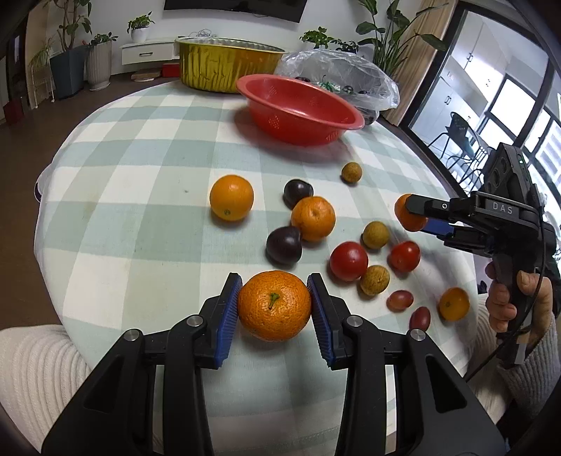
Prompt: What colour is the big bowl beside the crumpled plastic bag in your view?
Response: The bowl is red.

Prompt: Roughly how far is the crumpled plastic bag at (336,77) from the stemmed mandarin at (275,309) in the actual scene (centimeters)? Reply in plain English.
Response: Roughly 53.9 cm in a straight line.

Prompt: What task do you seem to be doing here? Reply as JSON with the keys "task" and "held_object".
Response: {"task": "picking up fruit from the table", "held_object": "orange citrus fruit"}

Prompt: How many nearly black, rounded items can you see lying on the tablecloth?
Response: Two of them

